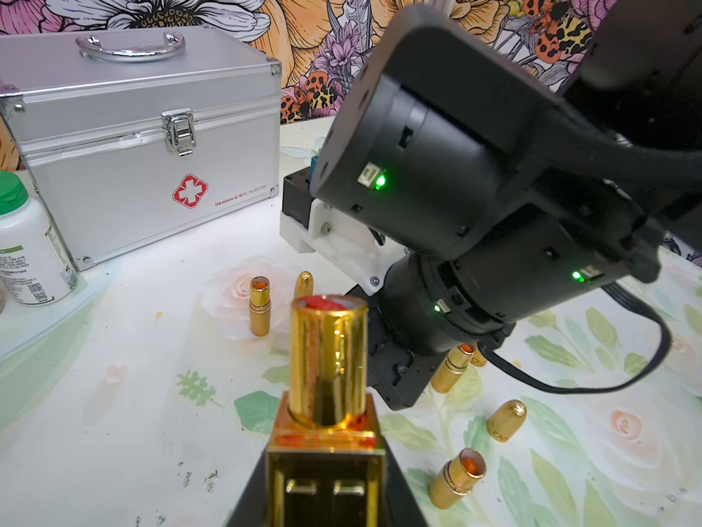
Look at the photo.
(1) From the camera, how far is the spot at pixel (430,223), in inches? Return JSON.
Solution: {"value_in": 5}
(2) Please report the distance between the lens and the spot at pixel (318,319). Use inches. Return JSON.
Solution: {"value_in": 3}
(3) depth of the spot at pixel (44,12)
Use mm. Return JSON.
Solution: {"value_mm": 392}
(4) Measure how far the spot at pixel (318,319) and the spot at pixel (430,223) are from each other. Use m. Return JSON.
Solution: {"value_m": 0.07}
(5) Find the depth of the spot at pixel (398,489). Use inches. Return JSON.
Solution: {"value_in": 3}
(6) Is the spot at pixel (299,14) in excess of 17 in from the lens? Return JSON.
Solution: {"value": true}
